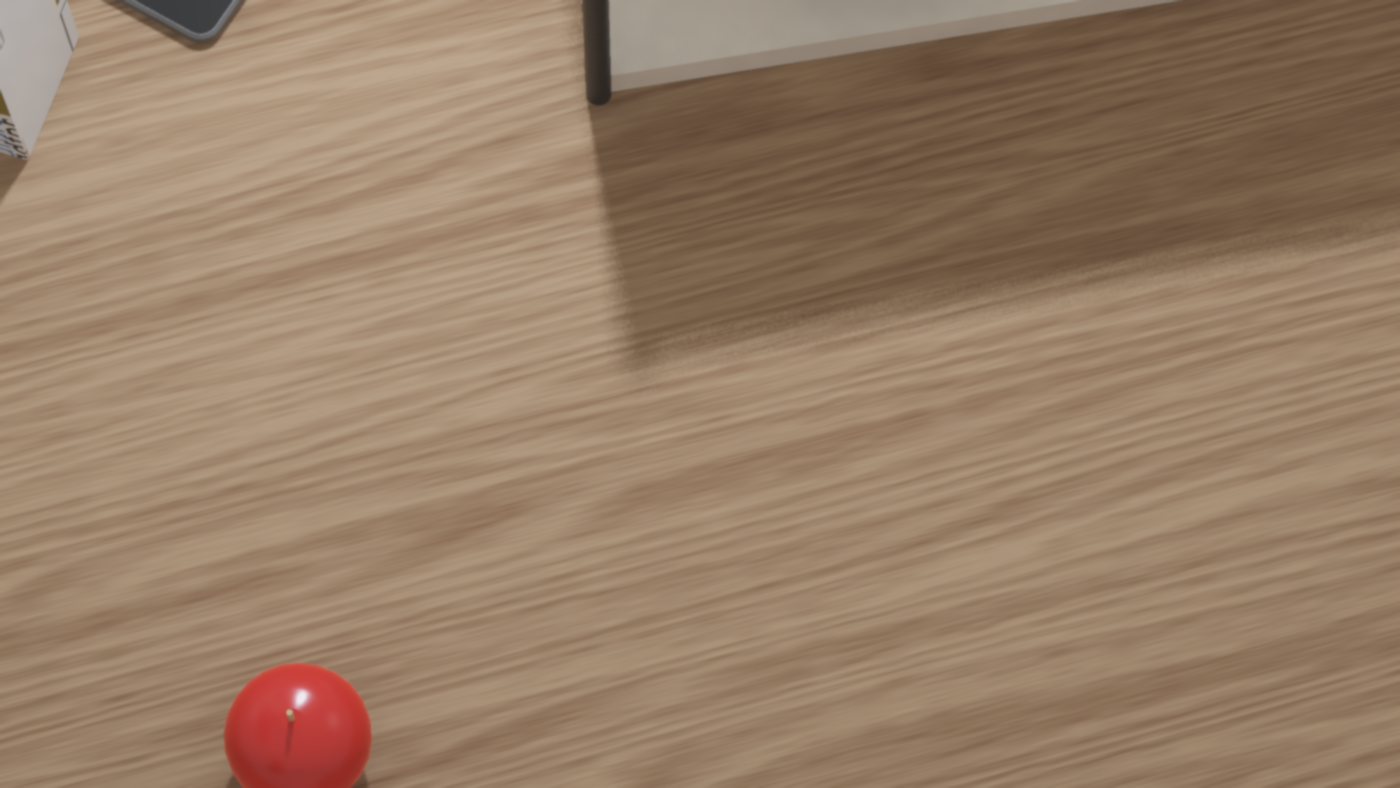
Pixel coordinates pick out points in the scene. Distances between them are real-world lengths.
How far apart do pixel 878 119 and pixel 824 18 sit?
0.05 m

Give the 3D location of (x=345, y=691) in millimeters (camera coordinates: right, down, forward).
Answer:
(-153, 128, 1608)

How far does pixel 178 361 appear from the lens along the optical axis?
1710 mm

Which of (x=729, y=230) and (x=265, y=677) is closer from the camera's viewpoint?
(x=265, y=677)

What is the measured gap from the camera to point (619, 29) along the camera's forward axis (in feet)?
5.74

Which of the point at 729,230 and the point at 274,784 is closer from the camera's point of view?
the point at 274,784

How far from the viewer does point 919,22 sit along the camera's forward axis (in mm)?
1754

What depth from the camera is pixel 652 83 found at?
1.76 metres

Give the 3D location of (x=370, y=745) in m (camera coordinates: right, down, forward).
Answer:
(-0.143, 0.152, 1.619)

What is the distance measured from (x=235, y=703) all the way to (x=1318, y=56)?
59.6cm

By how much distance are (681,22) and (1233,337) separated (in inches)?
11.66

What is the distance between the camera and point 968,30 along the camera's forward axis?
176.7cm

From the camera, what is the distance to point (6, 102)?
5.524 ft

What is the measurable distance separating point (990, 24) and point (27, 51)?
449 mm

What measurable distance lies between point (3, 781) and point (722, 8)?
48.7 cm

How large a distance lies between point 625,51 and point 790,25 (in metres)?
0.08

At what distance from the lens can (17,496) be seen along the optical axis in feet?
5.53

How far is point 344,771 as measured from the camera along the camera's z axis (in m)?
1.60

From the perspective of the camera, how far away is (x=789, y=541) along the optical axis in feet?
5.52

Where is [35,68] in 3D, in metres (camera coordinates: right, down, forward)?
(-0.305, -0.149, 1.712)
